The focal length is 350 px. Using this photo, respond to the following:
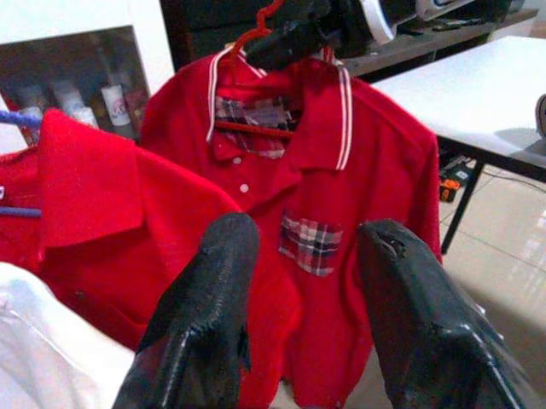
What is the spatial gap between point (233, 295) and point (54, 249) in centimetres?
20.1

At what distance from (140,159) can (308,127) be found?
0.620 ft

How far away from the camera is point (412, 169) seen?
34.8cm

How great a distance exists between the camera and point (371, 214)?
38.1 cm

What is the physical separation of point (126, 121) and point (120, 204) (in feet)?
2.04

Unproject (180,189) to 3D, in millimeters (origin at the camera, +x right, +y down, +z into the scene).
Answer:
(-61, -9, 219)

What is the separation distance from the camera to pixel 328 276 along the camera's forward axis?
0.45m

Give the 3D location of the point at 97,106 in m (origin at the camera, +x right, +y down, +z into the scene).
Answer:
(-0.397, -0.217, 0.764)

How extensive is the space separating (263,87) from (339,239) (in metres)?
0.19

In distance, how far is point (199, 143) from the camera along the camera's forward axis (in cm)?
39.0

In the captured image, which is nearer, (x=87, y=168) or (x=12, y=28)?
(x=87, y=168)

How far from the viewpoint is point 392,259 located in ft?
0.25

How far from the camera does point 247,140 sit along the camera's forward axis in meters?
0.39

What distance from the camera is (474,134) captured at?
1.439 feet

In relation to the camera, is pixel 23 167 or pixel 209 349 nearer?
pixel 209 349

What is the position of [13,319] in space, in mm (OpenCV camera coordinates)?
(-122, 53, 160)

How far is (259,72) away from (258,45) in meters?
0.08

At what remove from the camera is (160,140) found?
417 mm

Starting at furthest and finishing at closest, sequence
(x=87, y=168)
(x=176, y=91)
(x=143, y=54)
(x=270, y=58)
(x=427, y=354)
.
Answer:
(x=143, y=54) → (x=176, y=91) → (x=270, y=58) → (x=87, y=168) → (x=427, y=354)

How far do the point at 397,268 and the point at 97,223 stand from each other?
0.19 m

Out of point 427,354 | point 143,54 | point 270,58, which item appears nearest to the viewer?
point 427,354

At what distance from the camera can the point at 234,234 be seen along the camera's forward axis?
0.09 m
